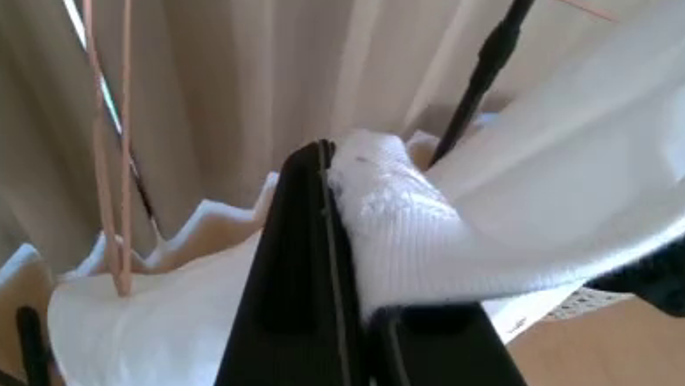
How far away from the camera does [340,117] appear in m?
1.269

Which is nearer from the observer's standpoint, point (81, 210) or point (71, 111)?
point (71, 111)

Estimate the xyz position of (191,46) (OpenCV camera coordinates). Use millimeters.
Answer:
(-249, -240, 928)

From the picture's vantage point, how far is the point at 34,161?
971 mm

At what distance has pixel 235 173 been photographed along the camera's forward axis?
4.198 ft

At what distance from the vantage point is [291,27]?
1012 mm

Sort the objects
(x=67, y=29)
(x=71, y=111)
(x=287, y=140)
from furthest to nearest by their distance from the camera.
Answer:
(x=287, y=140), (x=71, y=111), (x=67, y=29)

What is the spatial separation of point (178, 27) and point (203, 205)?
63.3 centimetres

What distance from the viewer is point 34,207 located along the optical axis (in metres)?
1.044

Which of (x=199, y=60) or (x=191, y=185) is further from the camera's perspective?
(x=191, y=185)

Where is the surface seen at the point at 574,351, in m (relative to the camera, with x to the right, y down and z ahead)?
(0.539, 0.370, 1.396)

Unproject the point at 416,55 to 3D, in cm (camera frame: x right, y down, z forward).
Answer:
(15.1, -28.6, 121.4)

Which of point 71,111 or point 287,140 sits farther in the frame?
point 287,140

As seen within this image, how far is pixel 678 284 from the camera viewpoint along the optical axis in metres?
1.103

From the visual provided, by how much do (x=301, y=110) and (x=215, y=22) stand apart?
0.378m

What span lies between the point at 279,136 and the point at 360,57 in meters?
0.277

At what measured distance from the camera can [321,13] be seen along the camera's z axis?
0.977m

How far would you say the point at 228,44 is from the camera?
0.920m

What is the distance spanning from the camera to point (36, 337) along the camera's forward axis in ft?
4.008

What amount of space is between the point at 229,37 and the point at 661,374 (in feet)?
4.046

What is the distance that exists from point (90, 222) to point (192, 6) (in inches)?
24.50

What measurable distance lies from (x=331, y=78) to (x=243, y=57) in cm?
21.0

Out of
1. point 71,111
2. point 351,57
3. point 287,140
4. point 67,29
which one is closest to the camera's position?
point 67,29
